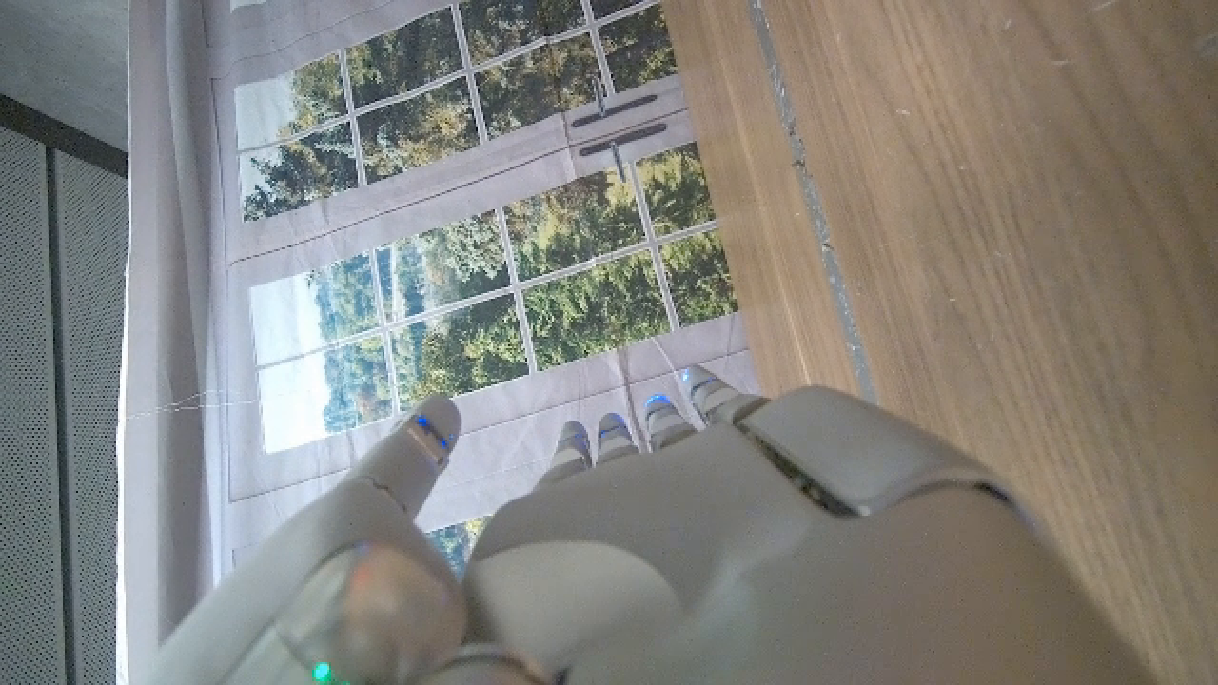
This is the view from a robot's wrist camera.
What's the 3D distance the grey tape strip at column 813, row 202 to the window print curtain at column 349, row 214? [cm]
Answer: 63.8 centimeters
